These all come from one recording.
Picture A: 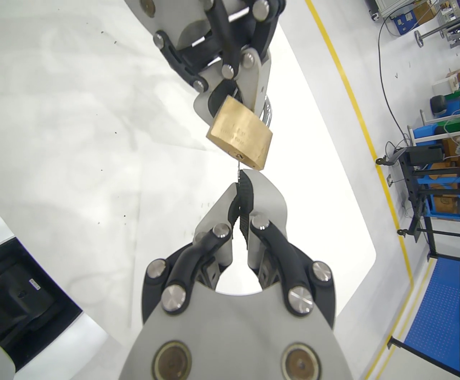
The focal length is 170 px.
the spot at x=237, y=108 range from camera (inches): 5.0
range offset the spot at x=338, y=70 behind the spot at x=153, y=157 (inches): 50.3
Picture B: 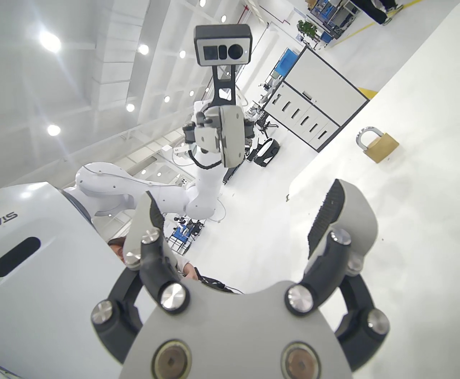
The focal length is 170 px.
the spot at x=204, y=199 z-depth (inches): 19.7
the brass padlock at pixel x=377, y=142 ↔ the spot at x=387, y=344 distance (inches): 10.9
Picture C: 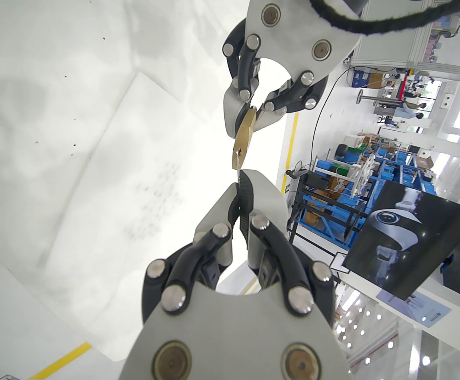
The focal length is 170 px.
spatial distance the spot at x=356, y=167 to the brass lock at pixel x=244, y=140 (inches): 152.7
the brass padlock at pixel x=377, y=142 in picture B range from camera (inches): 10.9
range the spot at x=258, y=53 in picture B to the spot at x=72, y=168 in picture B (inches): 225.3
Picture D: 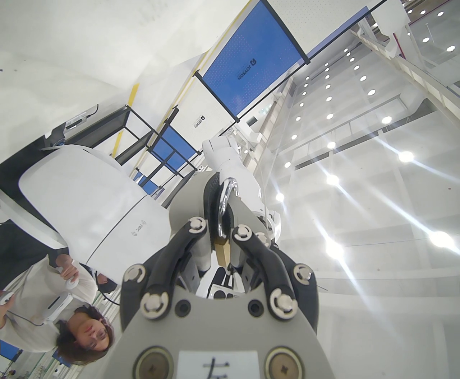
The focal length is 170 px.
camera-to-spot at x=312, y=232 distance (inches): 298.9
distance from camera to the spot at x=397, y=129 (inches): 259.0
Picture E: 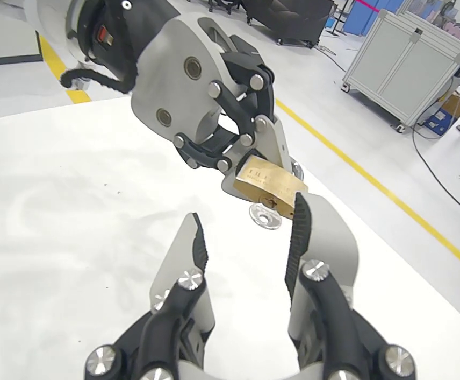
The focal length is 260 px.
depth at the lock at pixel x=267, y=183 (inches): 6.1
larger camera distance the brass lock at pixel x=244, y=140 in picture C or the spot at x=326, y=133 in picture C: spot at x=326, y=133 in picture C
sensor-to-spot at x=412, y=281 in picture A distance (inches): 85.1
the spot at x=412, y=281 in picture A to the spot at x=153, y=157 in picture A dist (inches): 138.5
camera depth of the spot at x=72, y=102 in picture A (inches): 8.7
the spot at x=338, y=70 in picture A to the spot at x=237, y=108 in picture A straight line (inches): 78.5
